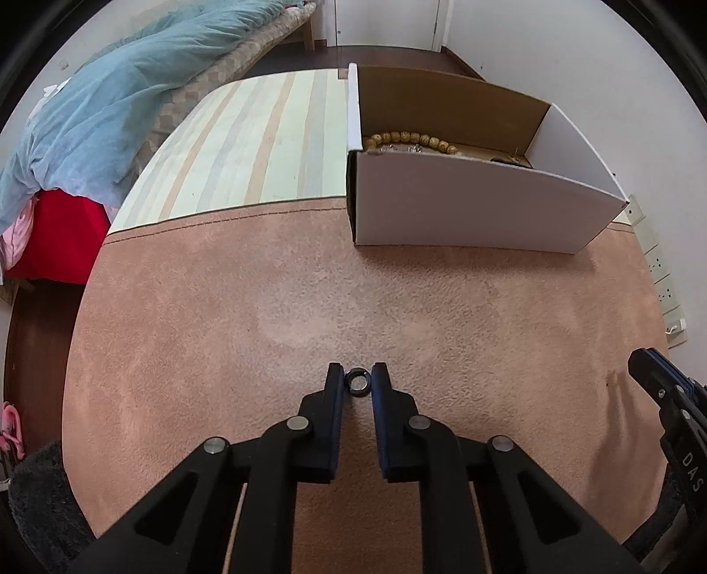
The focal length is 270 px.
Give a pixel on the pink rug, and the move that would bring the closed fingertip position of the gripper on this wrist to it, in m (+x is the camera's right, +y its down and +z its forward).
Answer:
[309,309], offset (-0.025, -0.029, 0.015)

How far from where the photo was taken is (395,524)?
0.331 feet

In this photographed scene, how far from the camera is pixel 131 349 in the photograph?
0.434ft

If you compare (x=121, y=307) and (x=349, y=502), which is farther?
(x=121, y=307)

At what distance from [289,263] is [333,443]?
11.2 centimetres

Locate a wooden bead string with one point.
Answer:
(408, 140)

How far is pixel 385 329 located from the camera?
0.141 metres

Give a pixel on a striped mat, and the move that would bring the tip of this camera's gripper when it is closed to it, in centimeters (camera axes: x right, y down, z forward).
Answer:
[256,146], offset (-8.8, -17.2, 7.3)

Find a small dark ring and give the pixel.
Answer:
[358,382]

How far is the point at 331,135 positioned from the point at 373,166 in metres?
0.141

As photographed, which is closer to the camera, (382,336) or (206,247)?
(382,336)

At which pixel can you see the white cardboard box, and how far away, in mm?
(464, 207), 125 mm

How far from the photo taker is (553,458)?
0.109 m

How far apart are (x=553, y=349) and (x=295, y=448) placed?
0.516 feet

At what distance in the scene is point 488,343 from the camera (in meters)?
0.138

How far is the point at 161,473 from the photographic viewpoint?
104mm

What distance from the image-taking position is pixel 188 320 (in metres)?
0.142

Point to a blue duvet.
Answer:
(102, 102)

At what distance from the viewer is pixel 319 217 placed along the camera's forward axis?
0.170 meters

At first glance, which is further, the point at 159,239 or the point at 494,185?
the point at 159,239

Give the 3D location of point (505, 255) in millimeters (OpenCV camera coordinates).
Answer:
(100, -29, 160)

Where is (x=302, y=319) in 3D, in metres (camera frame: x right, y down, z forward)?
(-0.028, 0.011, 0.143)

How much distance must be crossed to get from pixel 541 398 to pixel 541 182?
119 mm
